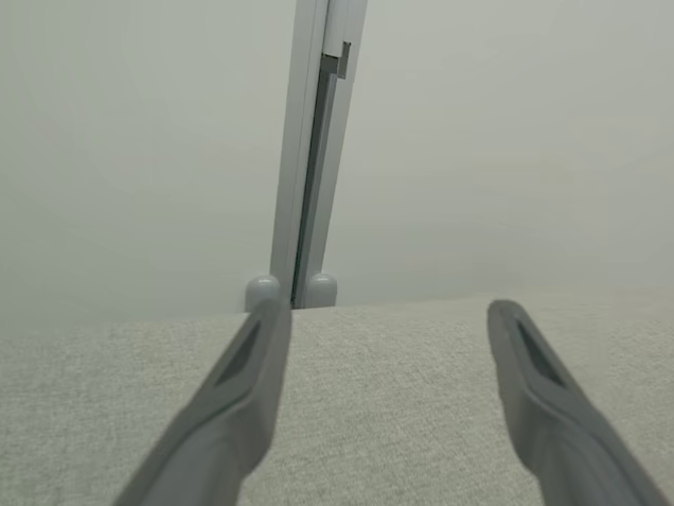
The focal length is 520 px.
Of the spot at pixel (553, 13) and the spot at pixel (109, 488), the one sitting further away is the spot at pixel (553, 13).
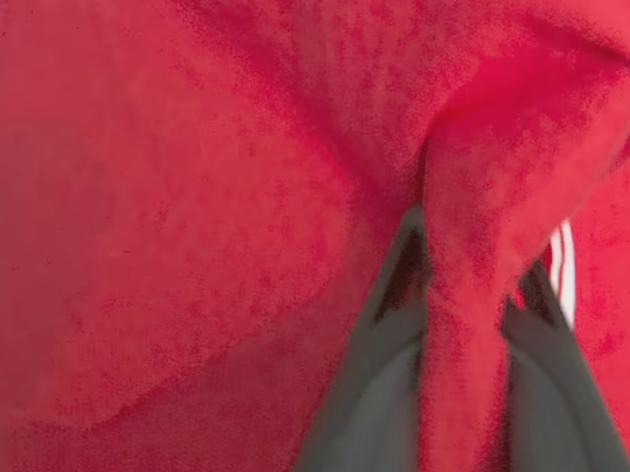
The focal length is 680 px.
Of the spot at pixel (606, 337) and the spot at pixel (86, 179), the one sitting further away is the spot at pixel (606, 337).
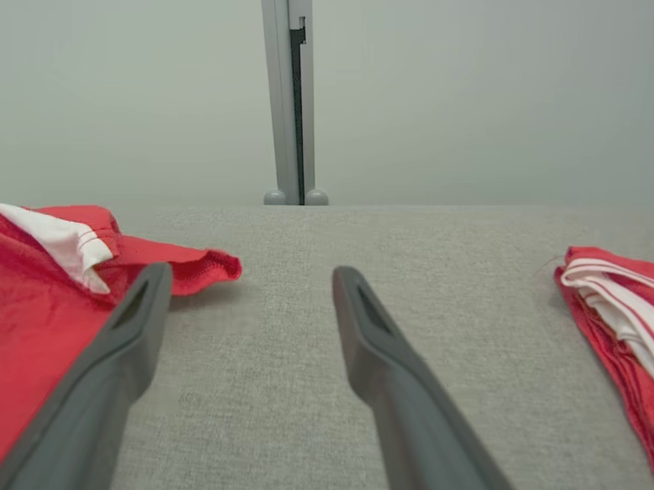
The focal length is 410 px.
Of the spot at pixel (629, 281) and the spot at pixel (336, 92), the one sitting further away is the spot at pixel (336, 92).
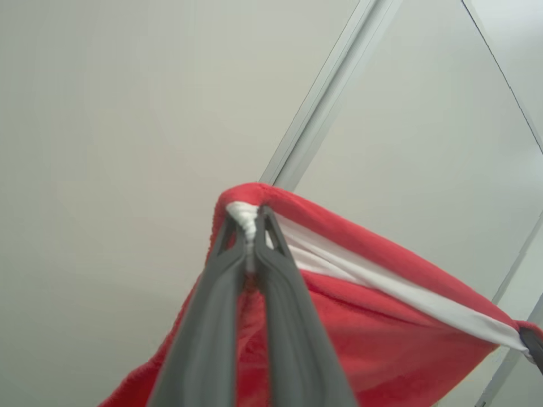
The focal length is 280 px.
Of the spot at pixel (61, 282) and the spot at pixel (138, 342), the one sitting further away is the spot at pixel (138, 342).
